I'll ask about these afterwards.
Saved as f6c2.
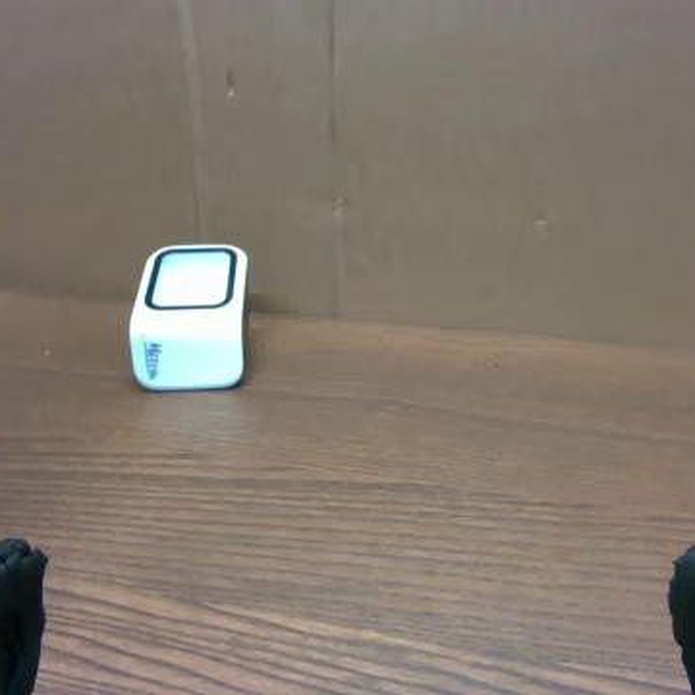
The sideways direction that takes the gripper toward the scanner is left.
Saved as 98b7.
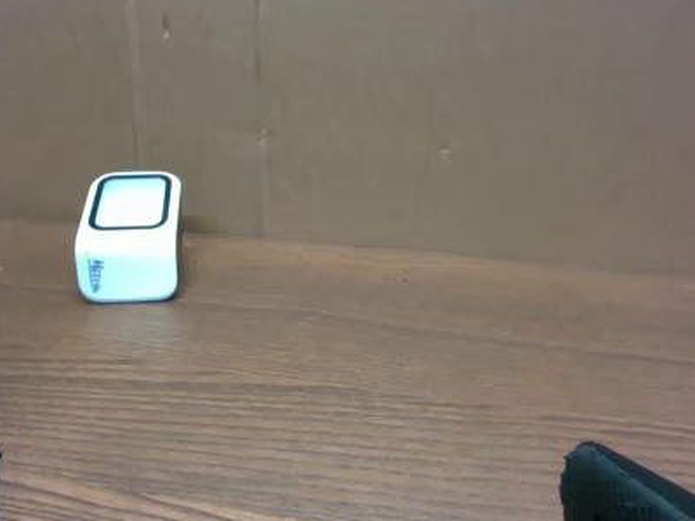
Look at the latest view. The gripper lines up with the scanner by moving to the left.
